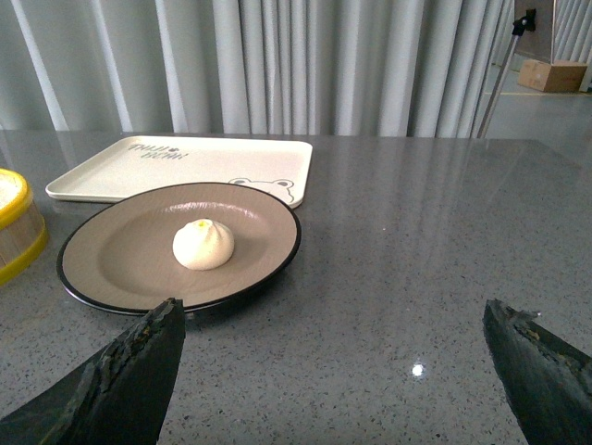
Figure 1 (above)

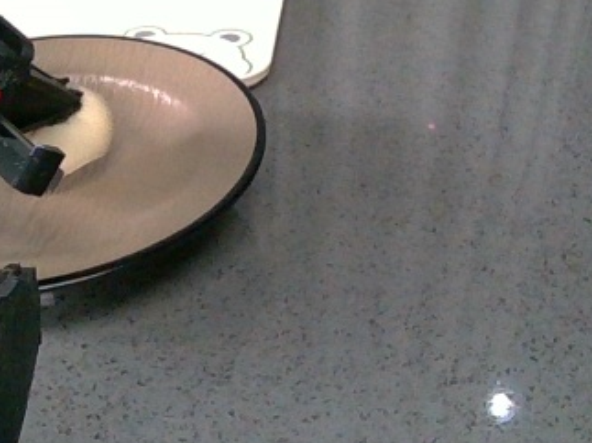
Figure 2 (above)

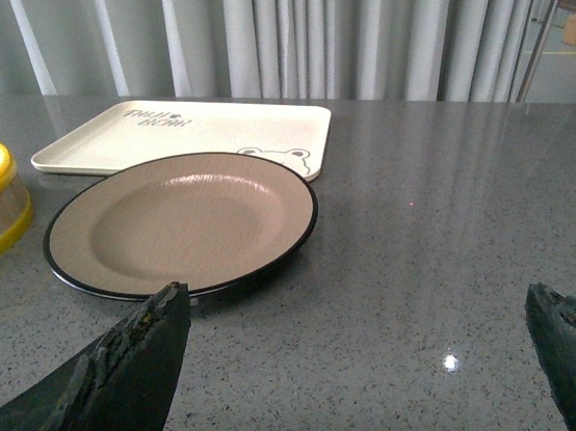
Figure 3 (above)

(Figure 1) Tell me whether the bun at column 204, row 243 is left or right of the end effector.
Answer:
Left
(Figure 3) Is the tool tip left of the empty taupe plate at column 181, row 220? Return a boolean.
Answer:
False
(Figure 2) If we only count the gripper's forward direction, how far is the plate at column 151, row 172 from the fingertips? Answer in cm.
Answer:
24 centimeters
